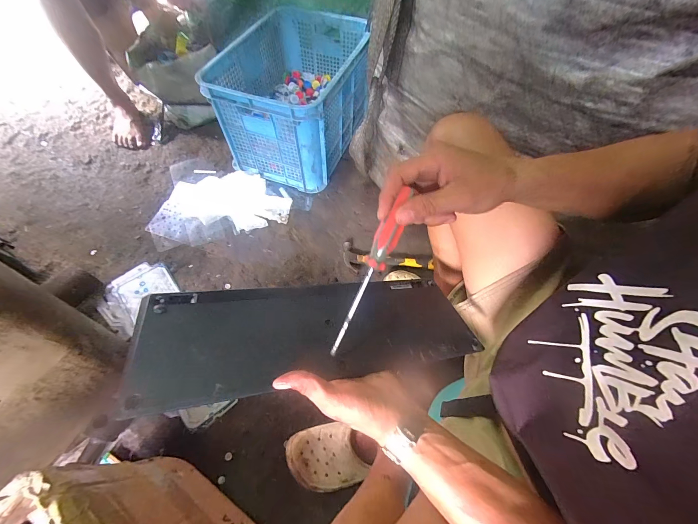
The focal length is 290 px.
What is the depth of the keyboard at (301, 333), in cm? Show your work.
Opposite edges: (120, 393), (469, 326)
True size: about 44.2 cm
Size in pixels = sqrt((469 - 120)^2 + (393 - 326)^2) = 355 px
Distance from the camera = focal length * true size / size in pixels = 290 * 44.2 / 355 = 36.1 cm
